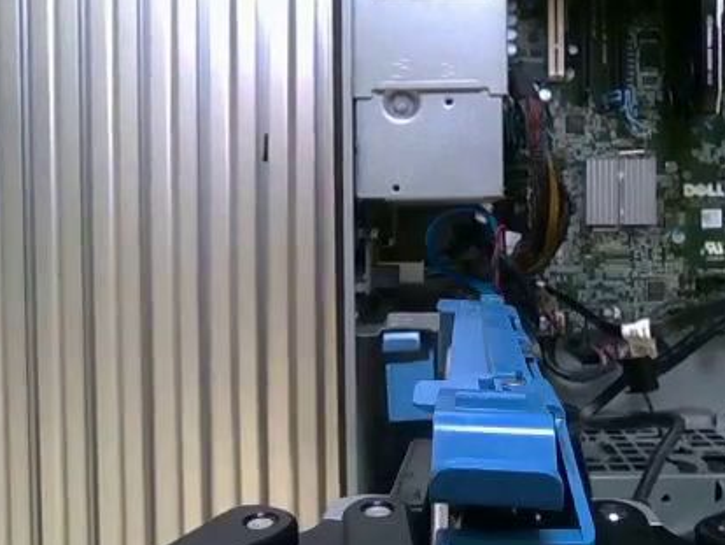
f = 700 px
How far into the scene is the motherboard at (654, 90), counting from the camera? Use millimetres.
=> 416
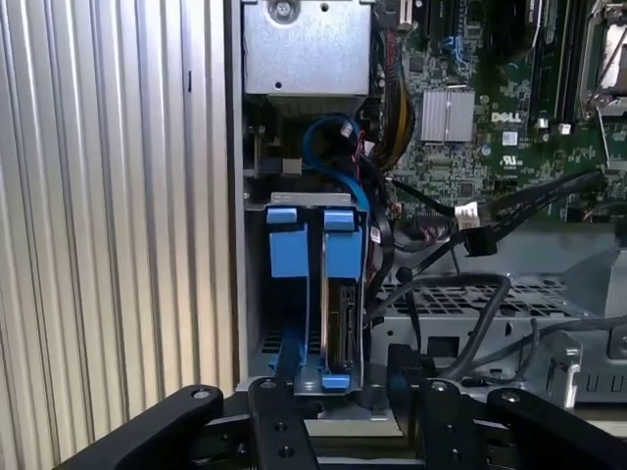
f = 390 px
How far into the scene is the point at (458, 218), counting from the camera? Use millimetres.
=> 237
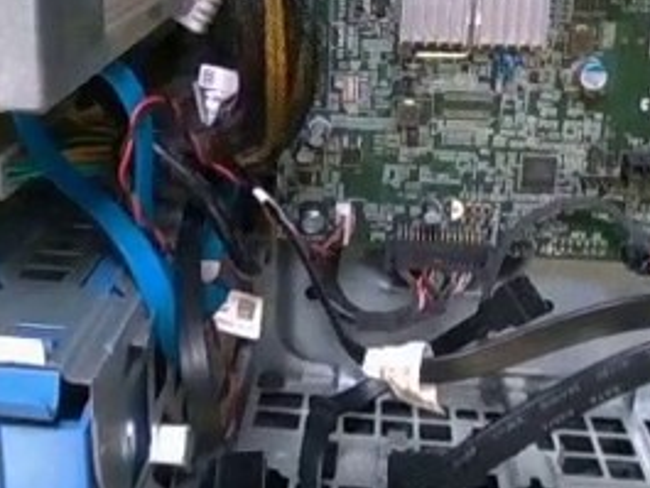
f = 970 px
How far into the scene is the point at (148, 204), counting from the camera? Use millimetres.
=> 239
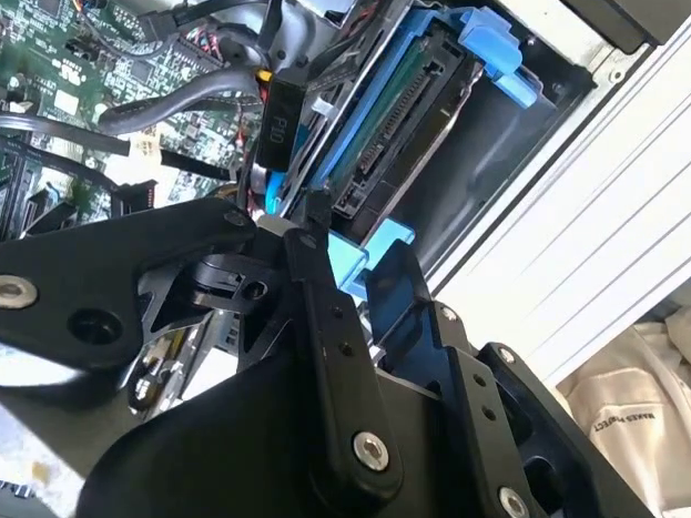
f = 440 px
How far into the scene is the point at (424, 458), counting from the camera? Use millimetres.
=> 75
